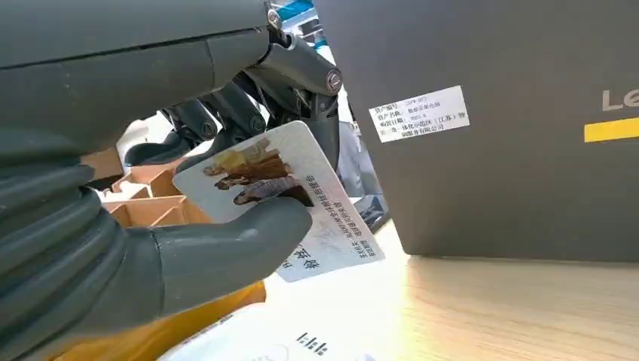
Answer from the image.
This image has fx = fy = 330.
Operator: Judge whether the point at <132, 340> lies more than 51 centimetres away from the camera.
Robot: No
